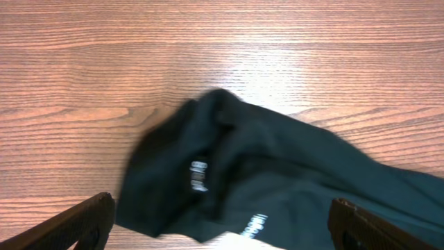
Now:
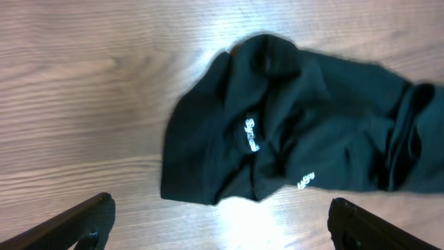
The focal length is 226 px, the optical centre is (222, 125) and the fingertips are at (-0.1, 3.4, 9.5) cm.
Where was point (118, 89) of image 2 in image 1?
[126, 133]
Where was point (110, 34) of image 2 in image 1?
[127, 88]
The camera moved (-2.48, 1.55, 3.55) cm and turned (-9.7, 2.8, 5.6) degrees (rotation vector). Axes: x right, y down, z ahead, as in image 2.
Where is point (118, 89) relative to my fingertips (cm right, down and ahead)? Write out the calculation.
In image 1: (126, 133)
Lens distortion: small
Without the rotation = (126, 133) rotated by (9.7, -2.8, -5.6) degrees = (112, 105)
Disparity in y = 105 - 89 = 16 px
Pixels from centre = 105 - 125 = -20 px
Depth = (focal length · move down - pixels from centre · move ahead) / disparity = (226 · 1.55 - (-20) · 3.55) / 16 = (350.3 - (-71)) / 16 = 421.3 / 16 = 26.3 cm
Right of the camera = (x - centre x) · depth / focal length = (118 - 222) · 26.3 / 226 = -12.1 cm
Down from the camera = (y - centre y) · depth / focal length = (89 - 125) · 26.3 / 226 = -4.2 cm
From the fingertips = (right, down, depth) - fingertips = (-12.1, -4.2, 26.3) - (-0.1, 3.4, 9.5) = (-12.0, -7.6, 16.8) cm
If I closed now, would that point be between the fingertips? no
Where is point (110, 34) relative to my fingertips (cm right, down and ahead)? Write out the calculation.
In image 1: (127, 88)
Lens distortion: small
Without the rotation = (127, 88) rotated by (9.7, -2.8, -5.6) degrees = (104, 57)
Disparity in y = 57 - 34 = 23 px
Pixels from centre = 57 - 125 = -68 px
Depth = (focal length · move down - pixels from centre · move ahead) / disparity = (226 · 1.55 - (-68) · 3.55) / 23 = (350.3 - (-241.4)) / 23 = 591.7 / 23 = 25.7 cm
Right of the camera ≈ -12.9 cm
Down from the camera ≈ -10.5 cm
From the fingertips = (right, down, depth) - fingertips = (-12.9, -10.5, 25.7) - (-0.1, 3.4, 9.5) = (-12.8, -13.9, 16.2) cm
If I closed now, would that point be between the fingertips? no
